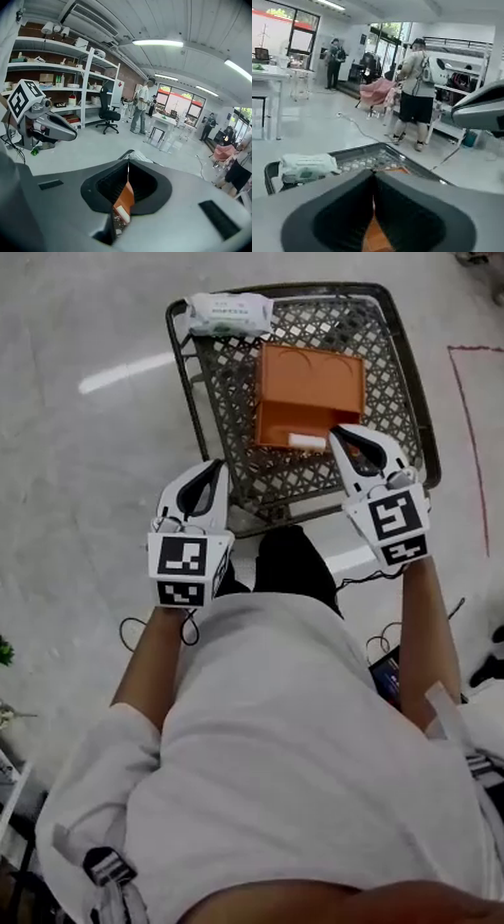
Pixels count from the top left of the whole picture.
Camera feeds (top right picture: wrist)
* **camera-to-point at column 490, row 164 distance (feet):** 8.3
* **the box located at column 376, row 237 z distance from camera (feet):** 1.3
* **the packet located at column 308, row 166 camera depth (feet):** 1.6
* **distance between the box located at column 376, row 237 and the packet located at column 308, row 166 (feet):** 0.9
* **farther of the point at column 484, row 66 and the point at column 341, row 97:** point at column 341, row 97
